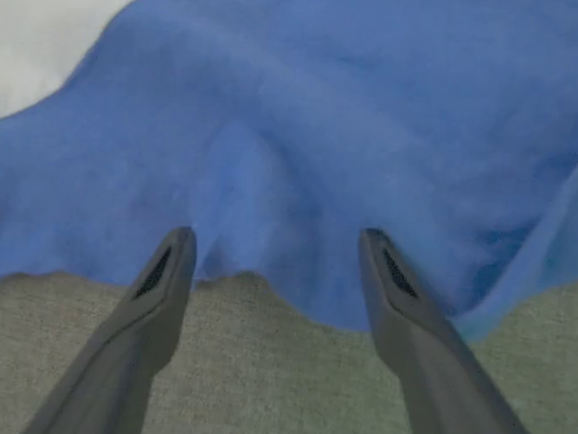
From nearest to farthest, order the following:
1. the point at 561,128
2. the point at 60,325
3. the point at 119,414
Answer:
the point at 119,414, the point at 561,128, the point at 60,325

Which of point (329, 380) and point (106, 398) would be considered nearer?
point (106, 398)

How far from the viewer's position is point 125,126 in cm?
12.0

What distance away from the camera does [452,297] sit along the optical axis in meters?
0.105

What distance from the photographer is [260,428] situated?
124mm

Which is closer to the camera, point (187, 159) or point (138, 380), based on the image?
point (138, 380)

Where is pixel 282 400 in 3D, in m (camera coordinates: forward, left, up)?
(0.124, 0.002, -0.052)

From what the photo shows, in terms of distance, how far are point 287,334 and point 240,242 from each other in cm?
3.5

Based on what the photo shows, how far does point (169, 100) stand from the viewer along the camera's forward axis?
0.119 meters

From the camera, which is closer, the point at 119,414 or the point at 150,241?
the point at 119,414

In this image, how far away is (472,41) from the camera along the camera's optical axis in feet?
0.368

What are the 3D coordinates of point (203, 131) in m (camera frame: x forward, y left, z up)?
(0.118, 0.024, 0.024)

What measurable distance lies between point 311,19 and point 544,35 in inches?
2.48

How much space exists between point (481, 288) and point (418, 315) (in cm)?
3.2

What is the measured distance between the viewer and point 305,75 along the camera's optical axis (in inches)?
4.39

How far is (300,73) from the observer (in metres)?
0.111

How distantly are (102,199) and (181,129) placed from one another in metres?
0.030

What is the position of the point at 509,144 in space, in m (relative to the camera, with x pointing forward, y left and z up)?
(0.109, -0.056, 0.019)

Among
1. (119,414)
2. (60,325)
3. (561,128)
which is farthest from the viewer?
(60,325)

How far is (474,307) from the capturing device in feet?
0.343

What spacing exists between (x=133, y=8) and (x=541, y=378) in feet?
0.480

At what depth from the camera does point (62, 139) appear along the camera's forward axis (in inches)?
4.74

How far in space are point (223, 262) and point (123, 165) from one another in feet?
0.133
